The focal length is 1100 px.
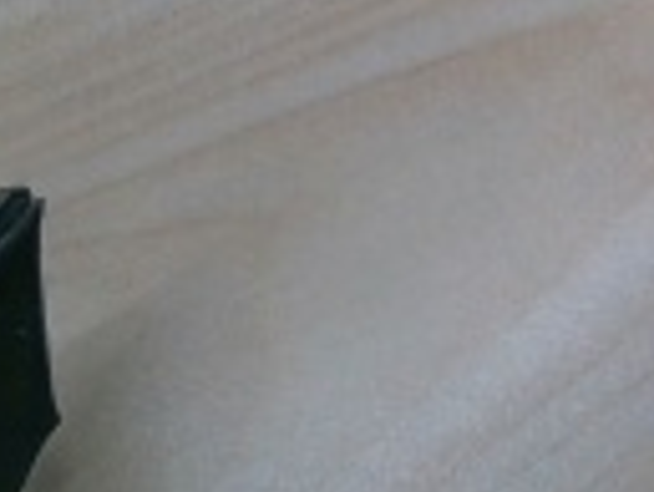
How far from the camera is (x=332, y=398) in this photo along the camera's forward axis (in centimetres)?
11.3

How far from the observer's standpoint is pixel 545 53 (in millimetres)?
130

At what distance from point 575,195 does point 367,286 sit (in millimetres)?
26

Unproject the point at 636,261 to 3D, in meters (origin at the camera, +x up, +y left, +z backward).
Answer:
(-0.002, -0.033, -0.118)

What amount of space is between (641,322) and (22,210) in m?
0.064

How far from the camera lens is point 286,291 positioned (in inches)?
4.63

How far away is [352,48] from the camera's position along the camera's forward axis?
0.430 ft

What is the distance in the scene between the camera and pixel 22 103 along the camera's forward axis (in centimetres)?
12.9

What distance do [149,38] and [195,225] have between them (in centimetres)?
2.6

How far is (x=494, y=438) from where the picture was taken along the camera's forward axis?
0.110m

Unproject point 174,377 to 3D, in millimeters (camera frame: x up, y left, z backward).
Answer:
(-13, 15, -114)

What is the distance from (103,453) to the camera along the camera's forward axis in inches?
4.35

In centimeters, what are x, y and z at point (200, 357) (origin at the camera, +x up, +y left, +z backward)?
(-1.1, 1.3, -11.5)

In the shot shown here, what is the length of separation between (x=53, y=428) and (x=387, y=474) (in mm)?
33

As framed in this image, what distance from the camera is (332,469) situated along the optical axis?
10.9 centimetres

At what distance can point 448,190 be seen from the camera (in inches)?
4.82
